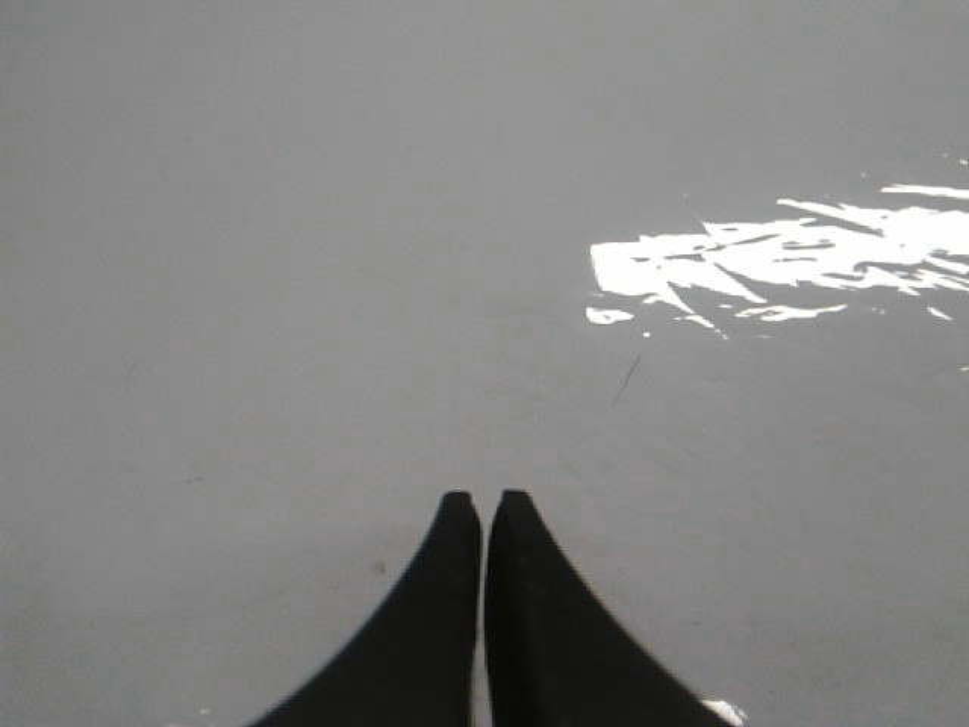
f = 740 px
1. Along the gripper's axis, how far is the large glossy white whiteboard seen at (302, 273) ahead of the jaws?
136 mm
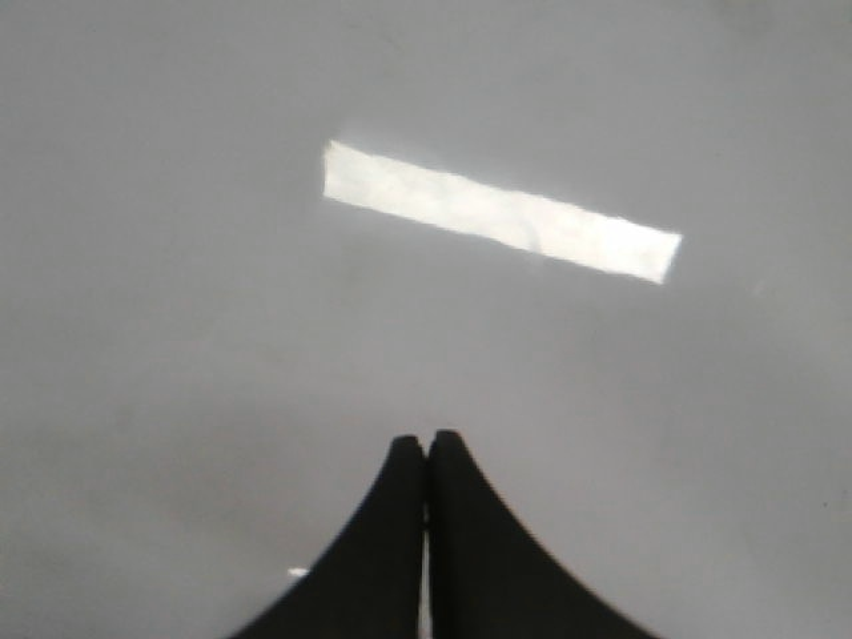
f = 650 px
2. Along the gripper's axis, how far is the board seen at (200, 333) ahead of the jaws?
86 mm
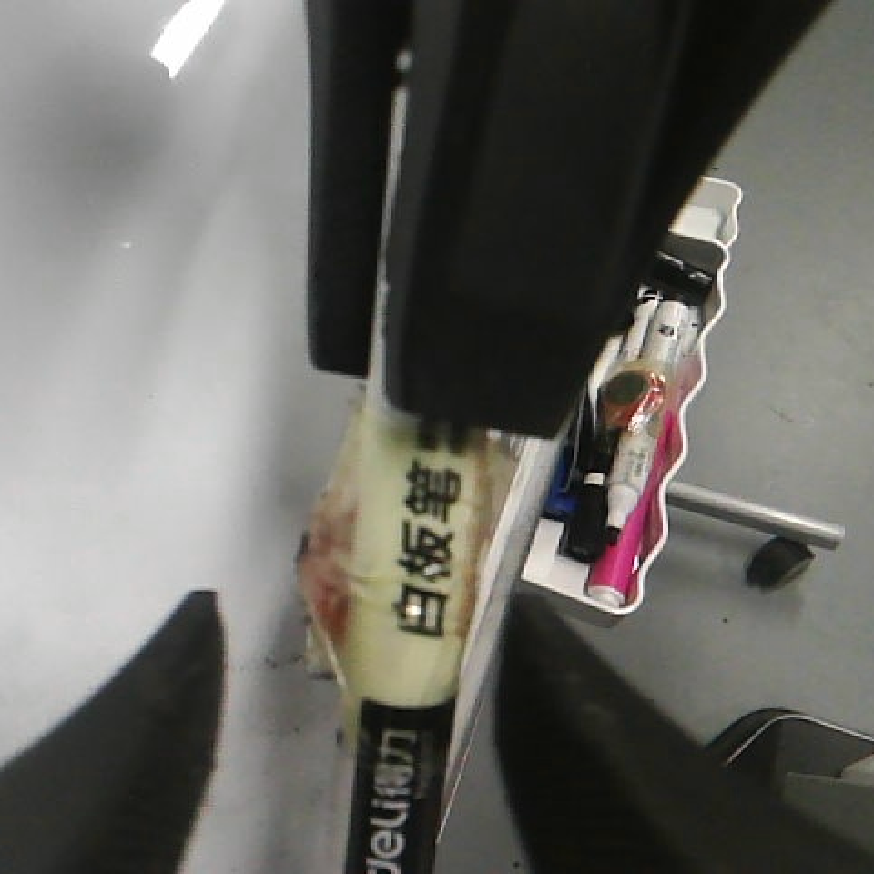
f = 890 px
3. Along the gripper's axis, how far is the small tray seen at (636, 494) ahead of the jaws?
245 mm
